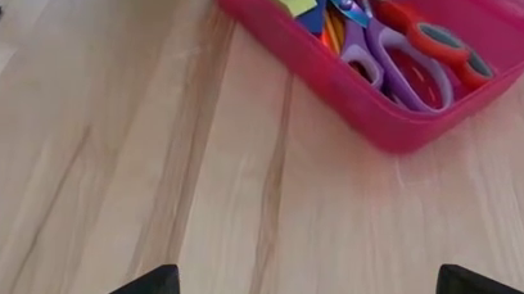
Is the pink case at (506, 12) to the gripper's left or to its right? right
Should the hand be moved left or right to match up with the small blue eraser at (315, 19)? right
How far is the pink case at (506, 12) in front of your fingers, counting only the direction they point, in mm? 212 mm
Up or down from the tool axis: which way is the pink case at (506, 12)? up
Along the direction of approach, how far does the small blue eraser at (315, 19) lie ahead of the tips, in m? 0.221 m
